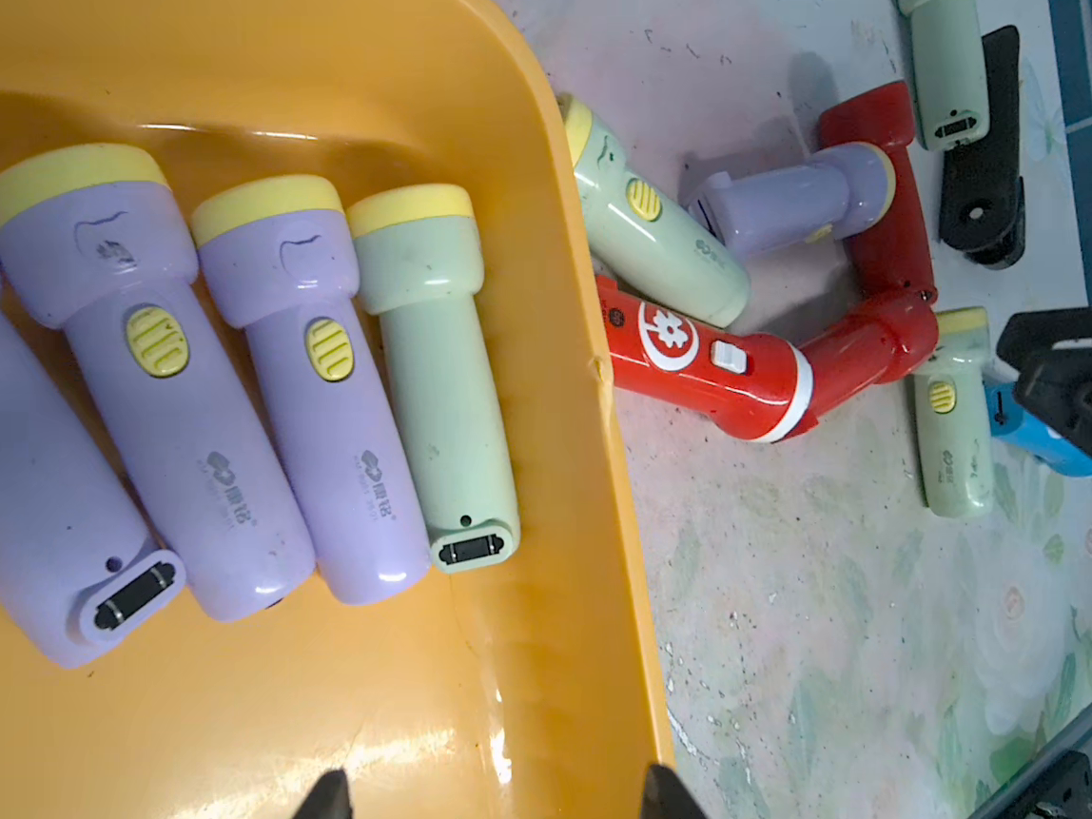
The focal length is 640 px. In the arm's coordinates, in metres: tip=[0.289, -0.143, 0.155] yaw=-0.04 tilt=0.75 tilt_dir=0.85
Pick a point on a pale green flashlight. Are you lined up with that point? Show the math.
Pale green flashlight: pixel (442, 386)
Where the gripper would land, going straight down: (284, 611)
Gap right in the image ≈ 0.042 m
Gap up in the image ≈ 0.070 m
Image right, in the arm's axes = (cos(yaw), sin(yaw)) = (cos(-0.04), sin(-0.04)) = (0.999, -0.040)
Image up, in the arm's axes = (-sin(yaw), cos(yaw)) = (0.040, 0.999)
Move = gap right × image right + gap up × image up = 0.042 × (0.999, -0.040) + 0.070 × (0.040, 0.999) = (0.045, 0.068) m
New position = tip + move = (0.289, -0.143) + (0.045, 0.068) = (0.334, -0.075) m
Distance to move = √(0.045² + 0.068²) = 0.082 m
Lined up (within 0.02 m)? 0.082 ≥ 0.02, so no
